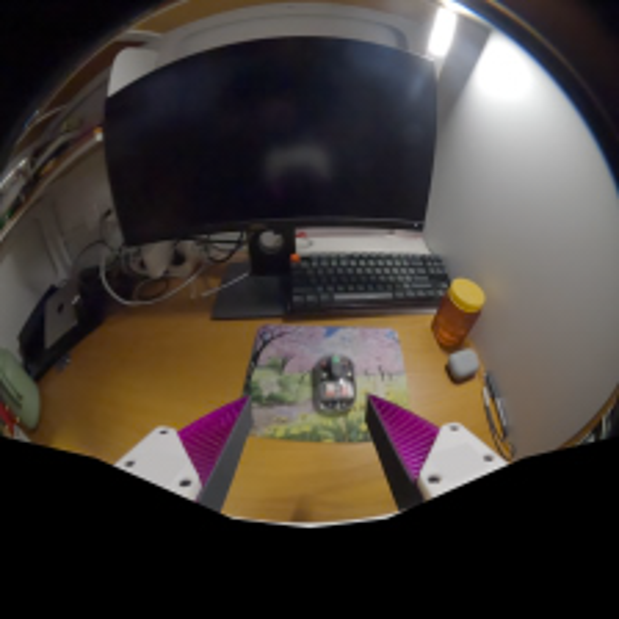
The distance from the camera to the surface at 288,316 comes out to 47 centimeters.
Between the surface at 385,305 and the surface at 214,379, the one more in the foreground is the surface at 214,379.
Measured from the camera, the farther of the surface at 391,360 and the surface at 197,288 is the surface at 197,288.
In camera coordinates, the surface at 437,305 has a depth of 47 centimeters.
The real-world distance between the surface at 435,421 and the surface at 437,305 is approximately 25 centimeters.
